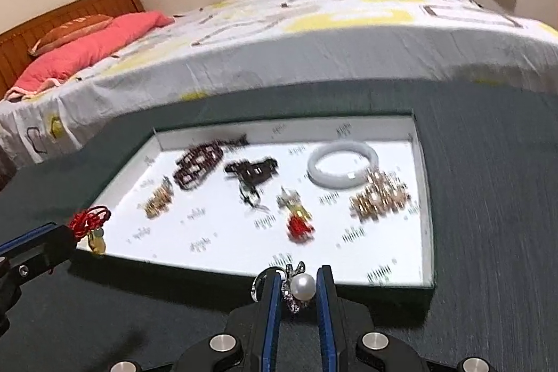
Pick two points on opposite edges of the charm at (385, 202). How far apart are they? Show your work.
Real span ~ 3.4 cm
Edges: (364, 187), (397, 211)
Span in the image = sqrt((397 - 364)**2 + (211 - 187)**2) = 41 px
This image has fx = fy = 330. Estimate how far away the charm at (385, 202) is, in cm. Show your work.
Distance = focal length * real span / span in the image = 330 * 3.4 / 41 = 27.4 cm
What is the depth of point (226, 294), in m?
0.22
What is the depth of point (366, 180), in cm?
29.0
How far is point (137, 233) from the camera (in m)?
0.29
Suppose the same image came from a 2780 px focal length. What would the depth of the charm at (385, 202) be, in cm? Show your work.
Distance = focal length * real span / span in the image = 2780 * 3.4 / 41 = 230.5 cm
